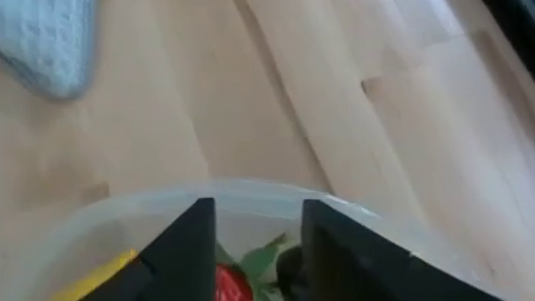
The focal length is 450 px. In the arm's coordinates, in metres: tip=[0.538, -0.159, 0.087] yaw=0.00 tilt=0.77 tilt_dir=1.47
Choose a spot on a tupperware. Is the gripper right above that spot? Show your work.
Tupperware: pixel (255, 206)
Spot straight below the gripper: (239, 259)
Offset right in the image ≈ 0.009 m
Offset up in the image ≈ 0.025 m
Image right, in the arm's axes = (cos(yaw), sin(yaw)) = (cos(0.00), sin(0.00)) = (1.000, 0.000)
Image up, in the arm's axes = (-sin(yaw), cos(yaw)) = (0.000, 1.000)
Move = offset right × image right + offset up × image up = 0.009 × (1.000, 0.000) + 0.025 × (0.000, 1.000) = (0.009, 0.025) m
Target = tip + move = (0.538, -0.159) + (0.009, 0.025) = (0.547, -0.134) m
Length of the move = √(0.009² + 0.025²) = 0.027 m
Lined up (within 0.02 m)? 0.027 ≥ 0.02, so no
